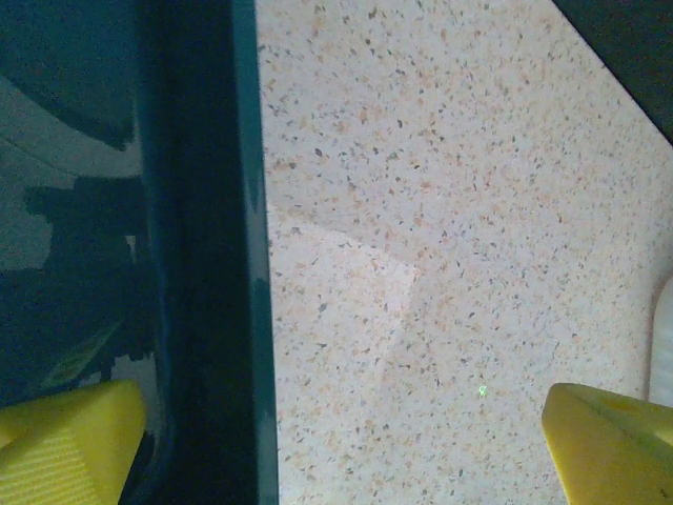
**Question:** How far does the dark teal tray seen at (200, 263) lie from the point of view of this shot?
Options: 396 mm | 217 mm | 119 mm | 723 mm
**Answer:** 119 mm

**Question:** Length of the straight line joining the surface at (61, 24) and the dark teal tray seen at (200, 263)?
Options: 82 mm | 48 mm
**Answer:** 82 mm

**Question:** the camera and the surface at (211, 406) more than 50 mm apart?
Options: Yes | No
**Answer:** Yes

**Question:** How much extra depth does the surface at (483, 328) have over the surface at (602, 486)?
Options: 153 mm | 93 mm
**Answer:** 153 mm

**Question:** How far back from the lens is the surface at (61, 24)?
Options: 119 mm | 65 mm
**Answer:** 119 mm

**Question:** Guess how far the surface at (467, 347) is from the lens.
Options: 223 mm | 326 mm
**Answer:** 223 mm

